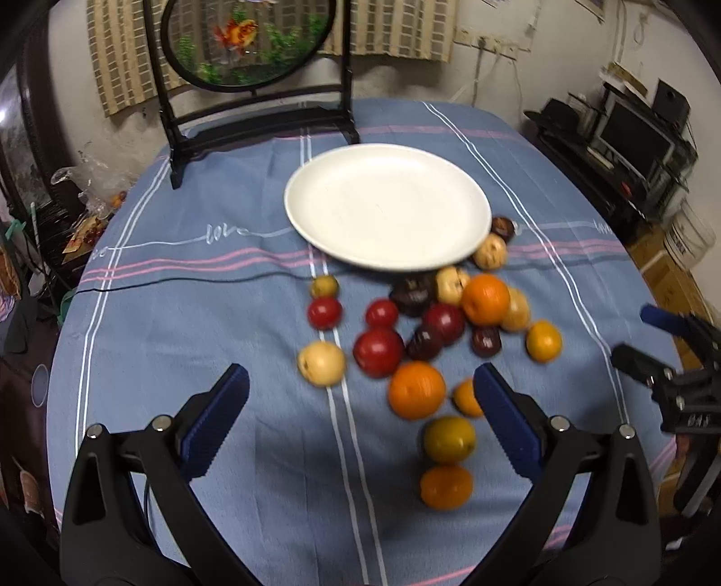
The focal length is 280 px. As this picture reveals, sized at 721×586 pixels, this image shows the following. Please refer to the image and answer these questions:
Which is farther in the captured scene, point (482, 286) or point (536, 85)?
point (536, 85)

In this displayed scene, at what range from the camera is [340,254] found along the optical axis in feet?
0.845

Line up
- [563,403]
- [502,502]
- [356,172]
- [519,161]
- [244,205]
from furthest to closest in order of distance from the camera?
[519,161]
[356,172]
[244,205]
[563,403]
[502,502]

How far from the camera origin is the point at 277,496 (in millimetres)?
160

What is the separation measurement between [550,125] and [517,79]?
11.34 inches

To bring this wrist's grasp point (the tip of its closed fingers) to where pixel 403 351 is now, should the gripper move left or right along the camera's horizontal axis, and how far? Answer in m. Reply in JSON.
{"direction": "right", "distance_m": 0.035}

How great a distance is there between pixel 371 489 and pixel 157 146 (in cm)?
143.9

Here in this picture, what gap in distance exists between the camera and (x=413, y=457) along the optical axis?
0.184m

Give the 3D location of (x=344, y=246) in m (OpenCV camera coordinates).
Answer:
(-0.017, -0.043, 0.300)

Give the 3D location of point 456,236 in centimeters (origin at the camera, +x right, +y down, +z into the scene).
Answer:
(11.6, -5.9, 31.5)

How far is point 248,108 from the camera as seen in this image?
2.983 ft

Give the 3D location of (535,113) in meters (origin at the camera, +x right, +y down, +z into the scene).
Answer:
(0.843, -0.828, 0.942)

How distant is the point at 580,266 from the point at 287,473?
42.7 centimetres

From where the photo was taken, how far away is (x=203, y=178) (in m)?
0.398

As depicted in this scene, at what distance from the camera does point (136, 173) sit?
0.957 metres

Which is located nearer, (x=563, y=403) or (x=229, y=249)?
(x=563, y=403)

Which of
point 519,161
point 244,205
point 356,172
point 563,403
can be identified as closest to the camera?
point 563,403

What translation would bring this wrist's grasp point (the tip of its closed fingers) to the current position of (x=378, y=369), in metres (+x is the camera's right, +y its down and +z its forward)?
(0.014, 0.030, 0.078)

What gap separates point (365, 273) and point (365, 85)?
104.9 centimetres

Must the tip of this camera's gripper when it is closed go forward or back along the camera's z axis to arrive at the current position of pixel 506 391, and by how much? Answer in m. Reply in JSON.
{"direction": "back", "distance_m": 0.046}

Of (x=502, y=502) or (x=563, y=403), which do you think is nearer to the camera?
(x=502, y=502)

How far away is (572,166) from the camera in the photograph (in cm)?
81.9

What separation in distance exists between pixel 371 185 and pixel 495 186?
0.673 ft

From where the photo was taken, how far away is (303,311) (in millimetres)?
261

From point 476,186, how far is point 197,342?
1.273 feet

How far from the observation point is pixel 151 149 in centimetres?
90.3

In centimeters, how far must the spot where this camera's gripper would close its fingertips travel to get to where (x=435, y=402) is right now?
9.4
